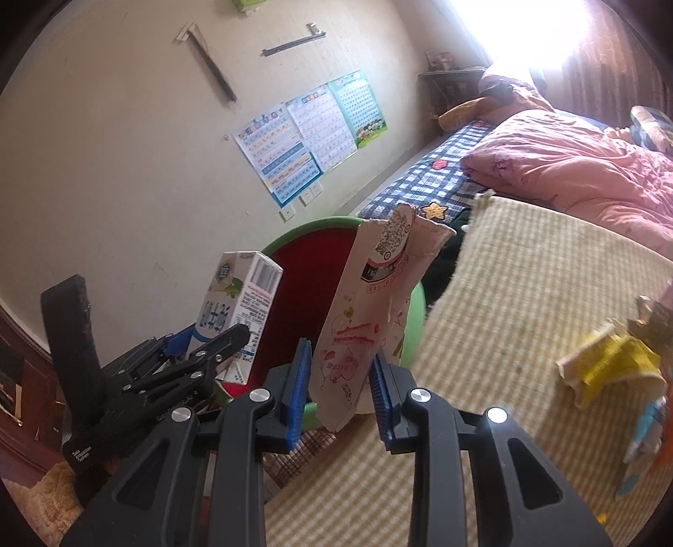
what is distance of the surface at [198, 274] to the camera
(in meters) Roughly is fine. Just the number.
1.37

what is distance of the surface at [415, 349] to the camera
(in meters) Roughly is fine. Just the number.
0.20

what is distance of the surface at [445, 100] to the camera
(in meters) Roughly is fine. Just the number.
1.96

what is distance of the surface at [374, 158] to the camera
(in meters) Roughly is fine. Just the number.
1.88

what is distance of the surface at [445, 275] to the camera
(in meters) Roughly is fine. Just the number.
0.65

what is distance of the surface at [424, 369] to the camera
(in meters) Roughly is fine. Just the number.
0.20

